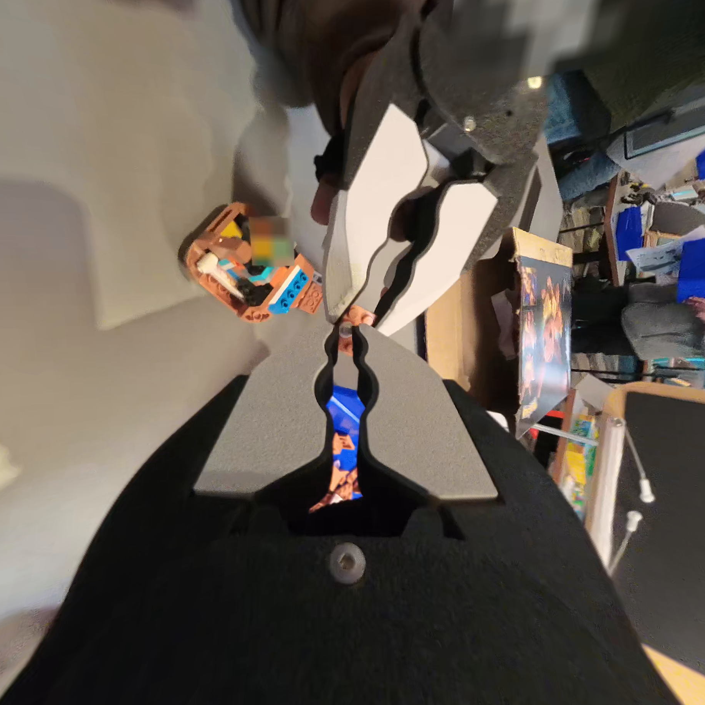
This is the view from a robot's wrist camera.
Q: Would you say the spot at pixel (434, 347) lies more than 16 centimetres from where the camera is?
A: yes
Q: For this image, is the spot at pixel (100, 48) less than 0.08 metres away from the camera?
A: no
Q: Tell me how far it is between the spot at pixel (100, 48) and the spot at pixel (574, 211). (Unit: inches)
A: approximately 168.8 inches
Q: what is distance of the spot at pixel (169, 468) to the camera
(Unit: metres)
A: approximately 0.067 metres
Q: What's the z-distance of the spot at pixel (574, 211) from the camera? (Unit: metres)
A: approximately 3.351 metres
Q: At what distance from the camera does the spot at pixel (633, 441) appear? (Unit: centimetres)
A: approximately 41.5 centimetres
